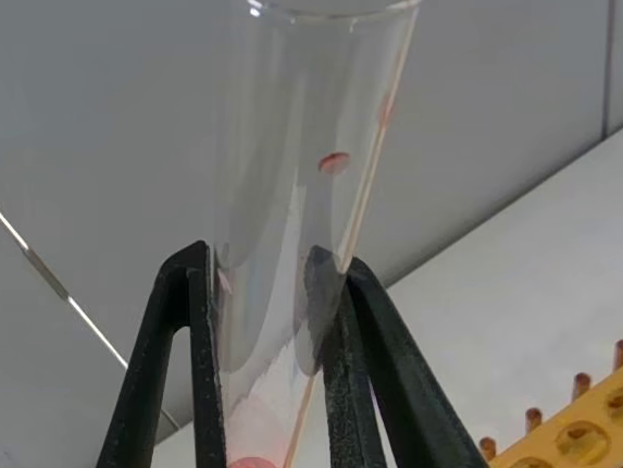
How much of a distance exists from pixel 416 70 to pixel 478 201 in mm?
142

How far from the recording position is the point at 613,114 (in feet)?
1.883

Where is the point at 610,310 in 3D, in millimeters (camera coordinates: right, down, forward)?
(191, 51, 483)

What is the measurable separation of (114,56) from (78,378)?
215mm

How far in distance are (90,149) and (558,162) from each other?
371 mm

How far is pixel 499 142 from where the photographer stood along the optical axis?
52.3 cm

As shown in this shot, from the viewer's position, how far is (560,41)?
499 mm

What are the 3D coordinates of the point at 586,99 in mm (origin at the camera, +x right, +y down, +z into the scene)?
(194, -95, 547)

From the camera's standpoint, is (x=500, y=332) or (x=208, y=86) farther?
(x=500, y=332)

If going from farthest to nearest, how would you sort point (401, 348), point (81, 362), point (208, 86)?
point (81, 362) > point (208, 86) > point (401, 348)

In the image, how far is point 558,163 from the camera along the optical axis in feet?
1.886

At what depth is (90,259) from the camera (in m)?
0.394

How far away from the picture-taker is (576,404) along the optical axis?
0.353m

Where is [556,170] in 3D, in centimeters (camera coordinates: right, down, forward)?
(18.5, -4.7, 57.9)

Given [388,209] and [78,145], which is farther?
[388,209]

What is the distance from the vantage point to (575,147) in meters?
0.575

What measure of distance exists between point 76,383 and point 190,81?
0.697 feet

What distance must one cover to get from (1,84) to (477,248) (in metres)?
0.360

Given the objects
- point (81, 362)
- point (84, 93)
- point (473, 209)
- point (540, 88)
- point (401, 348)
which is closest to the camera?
point (401, 348)

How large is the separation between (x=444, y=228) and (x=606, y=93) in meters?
0.150

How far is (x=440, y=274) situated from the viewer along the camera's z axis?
21.17 inches

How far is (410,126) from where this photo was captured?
18.55 inches

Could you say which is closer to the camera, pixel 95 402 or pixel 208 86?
pixel 208 86
